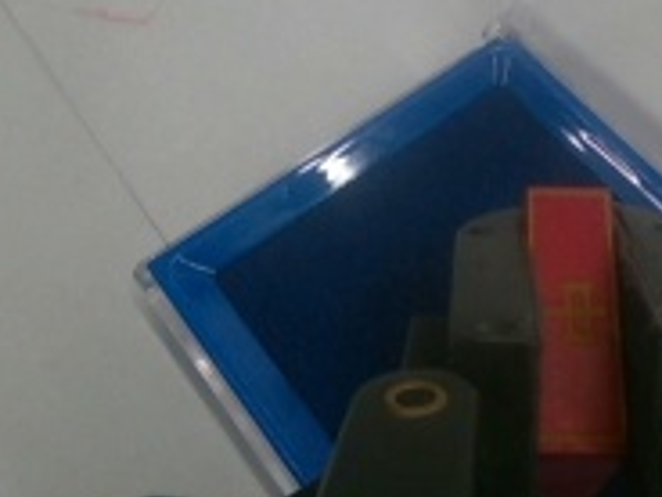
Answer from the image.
The picture puts pixel (109, 156) at a depth of 17.7 cm.
The picture puts pixel (156, 282) at a depth of 14.3 cm.
The picture puts pixel (224, 12) at a depth of 19.1 cm.
The picture puts pixel (116, 235) at a depth of 16.7 cm.
